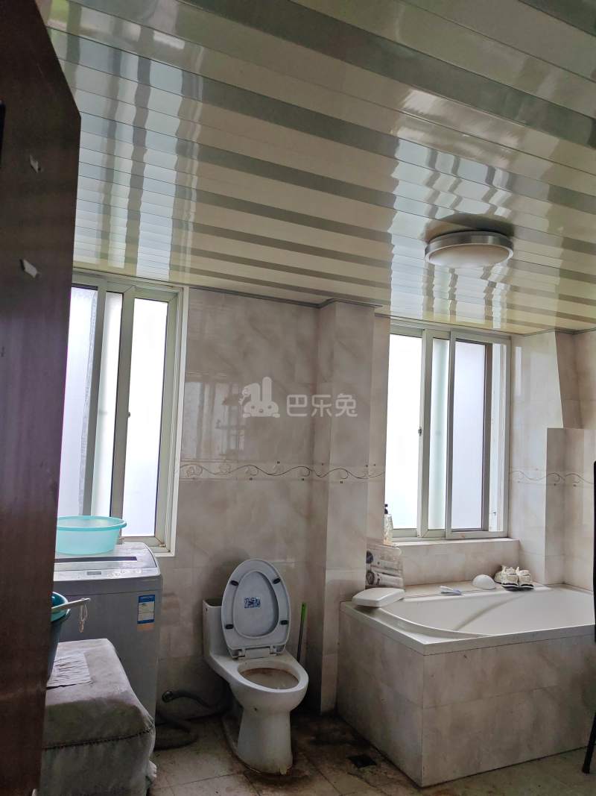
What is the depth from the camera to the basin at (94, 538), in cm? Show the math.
Opposite edges: (56, 526), (125, 526)
Actual span across the line of sight: about 29.4 cm
Apparent span = 125 - 56 = 69 px
Focal length: about 620 px
Distance = focal length * actual span / apparent span = 620 * 29.4 / 69 = 264.2 cm
